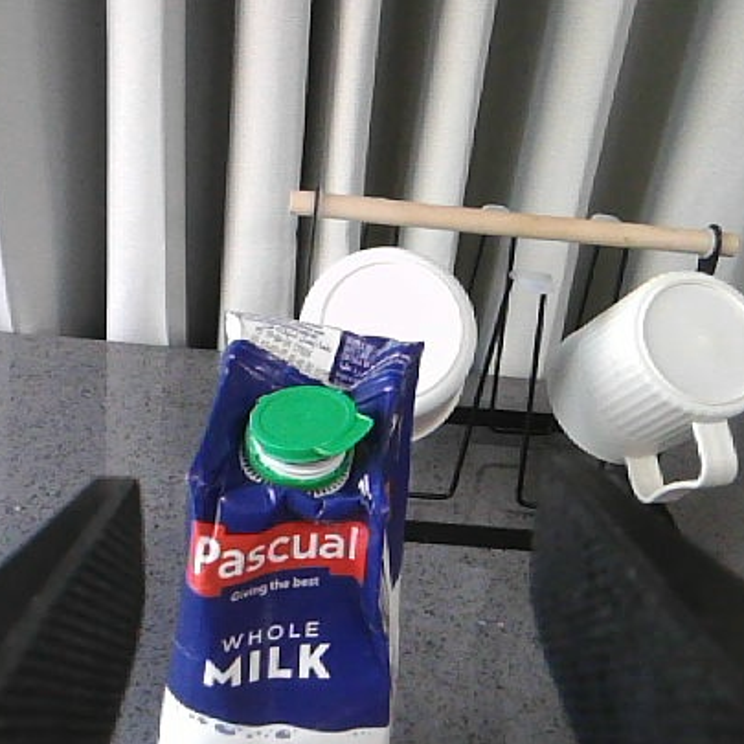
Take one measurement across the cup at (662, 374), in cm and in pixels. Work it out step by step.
Real span: about 9.6 cm
Endpoints: (614, 306), (734, 475)
Apparent span = sqrt((734 - 614)^2 + (475 - 306)^2) = 207 px
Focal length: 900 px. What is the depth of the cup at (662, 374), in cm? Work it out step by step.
Depth = focal length * real span / apparent span = 900 * 9.6 / 207 = 41.7 cm
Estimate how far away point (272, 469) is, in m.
0.245
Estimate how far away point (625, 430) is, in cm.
46.5
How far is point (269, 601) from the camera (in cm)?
24.9
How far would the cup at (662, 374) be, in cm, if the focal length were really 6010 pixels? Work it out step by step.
Depth = focal length * real span / apparent span = 6010 * 9.6 / 207 = 278.7 cm
